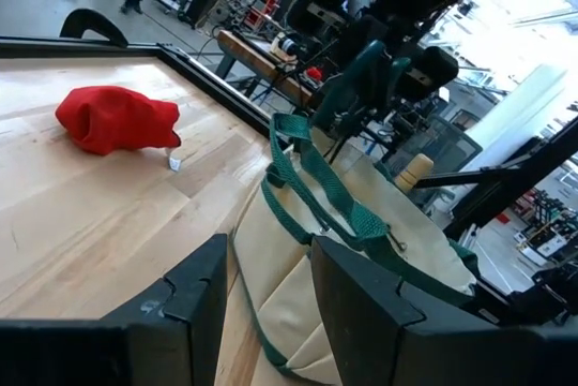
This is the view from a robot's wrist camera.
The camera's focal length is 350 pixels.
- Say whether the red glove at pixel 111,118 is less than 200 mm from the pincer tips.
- no
